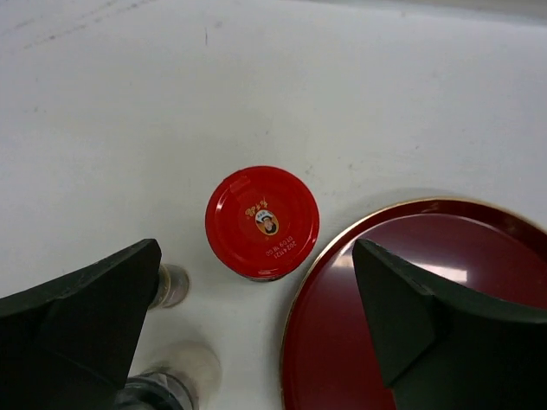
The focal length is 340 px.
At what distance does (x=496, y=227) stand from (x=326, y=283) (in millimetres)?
174

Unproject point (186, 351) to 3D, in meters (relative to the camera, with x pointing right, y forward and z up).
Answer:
(-0.073, 0.278, -0.123)

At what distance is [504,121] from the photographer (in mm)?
362

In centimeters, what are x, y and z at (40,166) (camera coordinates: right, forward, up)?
(-23.9, 33.7, 3.9)

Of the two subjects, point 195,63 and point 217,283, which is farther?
point 195,63

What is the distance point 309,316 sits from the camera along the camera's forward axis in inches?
12.02

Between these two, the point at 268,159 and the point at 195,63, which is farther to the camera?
the point at 195,63

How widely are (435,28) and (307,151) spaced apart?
0.215 metres

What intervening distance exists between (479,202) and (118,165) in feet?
1.150

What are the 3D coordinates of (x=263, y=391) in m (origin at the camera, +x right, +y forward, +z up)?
(-0.009, 0.292, -0.164)

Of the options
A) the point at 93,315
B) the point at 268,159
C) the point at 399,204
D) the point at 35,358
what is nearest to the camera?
the point at 35,358

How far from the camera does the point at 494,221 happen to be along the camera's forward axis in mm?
324

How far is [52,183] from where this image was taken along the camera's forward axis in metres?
0.332

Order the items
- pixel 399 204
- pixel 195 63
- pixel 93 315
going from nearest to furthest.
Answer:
pixel 93 315, pixel 399 204, pixel 195 63

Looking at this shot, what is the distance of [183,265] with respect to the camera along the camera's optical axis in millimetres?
316

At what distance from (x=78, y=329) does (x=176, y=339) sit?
0.233 metres

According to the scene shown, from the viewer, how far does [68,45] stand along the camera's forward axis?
37.2 centimetres

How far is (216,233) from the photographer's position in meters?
0.188

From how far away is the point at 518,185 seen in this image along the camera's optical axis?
0.345m

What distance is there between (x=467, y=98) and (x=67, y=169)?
0.428 metres

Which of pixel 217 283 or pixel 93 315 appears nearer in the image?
pixel 93 315

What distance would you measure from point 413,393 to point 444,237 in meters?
0.269

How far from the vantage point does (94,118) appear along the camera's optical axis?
1.151ft
